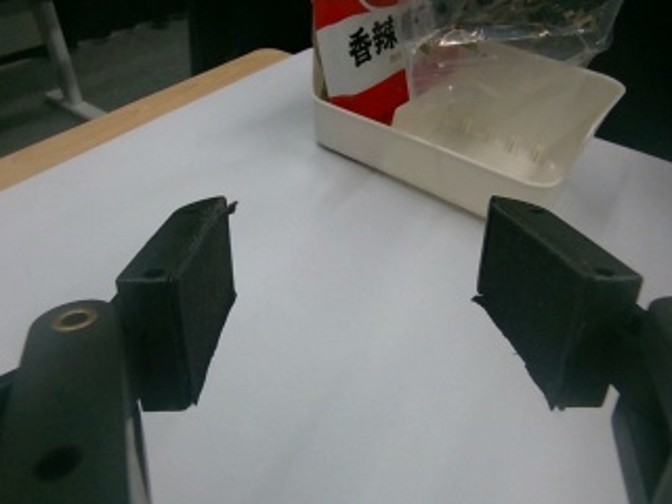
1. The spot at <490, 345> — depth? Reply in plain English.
Estimated at 28.5cm.
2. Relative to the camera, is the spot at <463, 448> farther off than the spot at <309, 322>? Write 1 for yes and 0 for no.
0
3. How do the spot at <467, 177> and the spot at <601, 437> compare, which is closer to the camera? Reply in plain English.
The spot at <601, 437> is closer.
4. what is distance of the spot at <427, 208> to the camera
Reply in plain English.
Around 37.9cm.
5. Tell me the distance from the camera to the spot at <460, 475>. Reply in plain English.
Maybe 22.5cm.
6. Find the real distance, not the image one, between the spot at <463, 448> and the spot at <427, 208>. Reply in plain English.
It comes to 19.9cm.
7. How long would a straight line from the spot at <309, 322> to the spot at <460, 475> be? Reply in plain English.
It comes to 11.9cm.
